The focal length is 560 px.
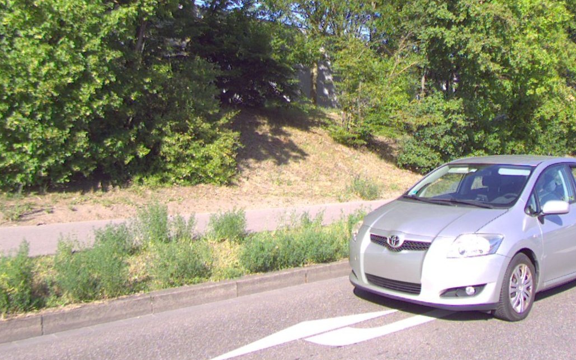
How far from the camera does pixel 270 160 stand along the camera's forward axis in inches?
569

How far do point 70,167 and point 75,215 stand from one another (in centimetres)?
119

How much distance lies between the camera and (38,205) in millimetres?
9094

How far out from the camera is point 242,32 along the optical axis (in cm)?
1526

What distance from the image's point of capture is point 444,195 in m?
6.07

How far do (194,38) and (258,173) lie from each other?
5.72 metres

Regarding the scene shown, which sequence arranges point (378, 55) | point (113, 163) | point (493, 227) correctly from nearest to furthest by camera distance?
1. point (493, 227)
2. point (113, 163)
3. point (378, 55)

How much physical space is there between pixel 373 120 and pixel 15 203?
35.6ft

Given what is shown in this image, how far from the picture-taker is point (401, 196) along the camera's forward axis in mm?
6498

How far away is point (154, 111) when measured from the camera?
12488mm

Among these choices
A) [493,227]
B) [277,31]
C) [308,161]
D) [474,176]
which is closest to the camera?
[493,227]

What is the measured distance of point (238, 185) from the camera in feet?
40.5

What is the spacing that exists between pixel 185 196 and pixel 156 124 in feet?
5.10

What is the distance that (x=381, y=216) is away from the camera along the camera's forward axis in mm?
5872

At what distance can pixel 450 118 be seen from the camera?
16.9 m

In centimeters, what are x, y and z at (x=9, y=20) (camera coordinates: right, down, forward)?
(-455, -251, 894)

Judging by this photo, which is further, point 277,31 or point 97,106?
point 277,31

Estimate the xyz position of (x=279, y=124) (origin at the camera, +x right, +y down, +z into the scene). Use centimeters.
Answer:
(-28, -166, 1713)

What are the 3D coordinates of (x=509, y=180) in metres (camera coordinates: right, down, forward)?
(3.14, 0.00, 7.99)

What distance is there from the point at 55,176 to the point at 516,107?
56.3 ft

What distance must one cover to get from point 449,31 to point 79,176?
10.7 meters

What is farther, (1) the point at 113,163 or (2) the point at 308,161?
(2) the point at 308,161

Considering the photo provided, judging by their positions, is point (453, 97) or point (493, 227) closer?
point (493, 227)
